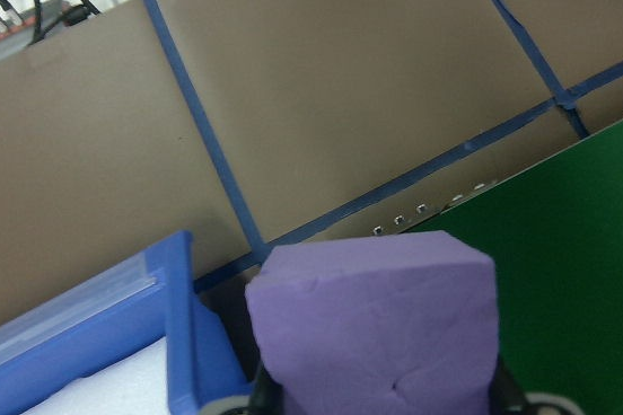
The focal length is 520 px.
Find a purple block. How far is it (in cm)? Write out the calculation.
Pixel: (376, 327)
Opposite edges: (257, 341), (497, 341)
Apparent size = 497 − 257 = 240 px
Real size ≈ 5.8 cm
Distance from the camera = focal length × real size / apparent size = 520 × 5.8 / 240 = 12.6 cm
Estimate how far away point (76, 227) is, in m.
0.39
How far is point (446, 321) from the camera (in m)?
0.13
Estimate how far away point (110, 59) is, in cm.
41.9
